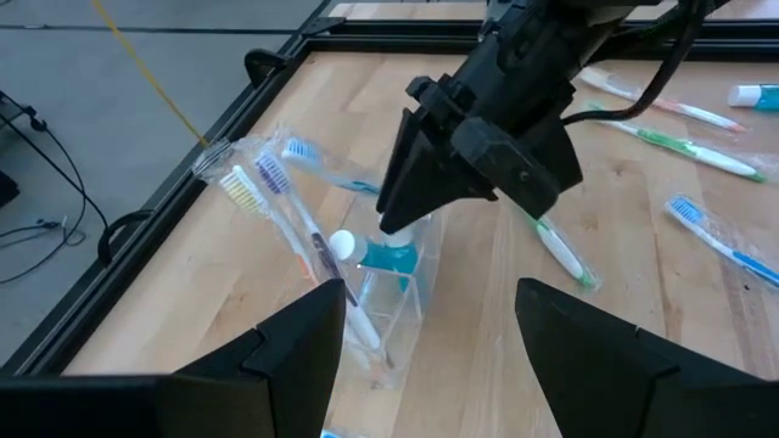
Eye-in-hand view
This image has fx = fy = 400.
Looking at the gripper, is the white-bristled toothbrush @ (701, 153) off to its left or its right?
right

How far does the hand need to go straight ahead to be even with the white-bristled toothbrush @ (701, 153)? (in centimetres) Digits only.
30.2

